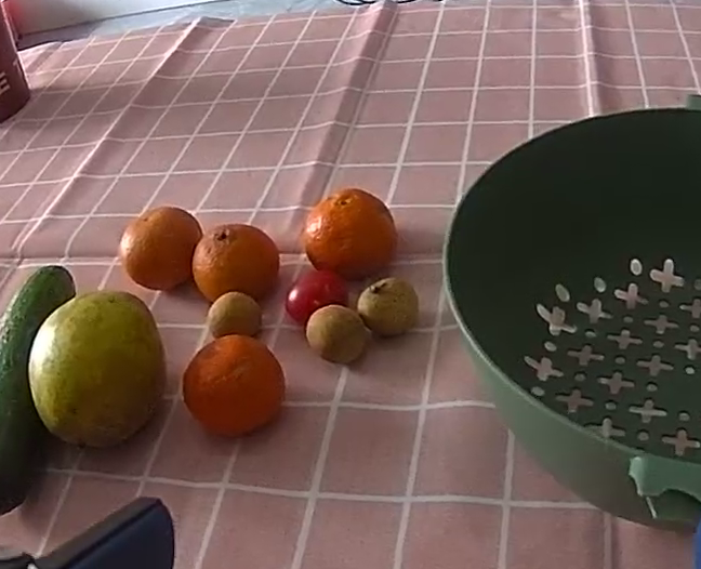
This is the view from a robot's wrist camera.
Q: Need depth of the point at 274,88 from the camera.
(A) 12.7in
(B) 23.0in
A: (B)
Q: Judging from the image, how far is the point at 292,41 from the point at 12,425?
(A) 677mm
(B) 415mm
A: (B)
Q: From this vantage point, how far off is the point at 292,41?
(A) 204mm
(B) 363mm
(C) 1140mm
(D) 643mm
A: (D)
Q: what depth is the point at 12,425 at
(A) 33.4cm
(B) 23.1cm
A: (A)
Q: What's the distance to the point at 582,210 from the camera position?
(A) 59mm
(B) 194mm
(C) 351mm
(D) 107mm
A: (C)
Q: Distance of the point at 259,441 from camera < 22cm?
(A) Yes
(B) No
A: (B)
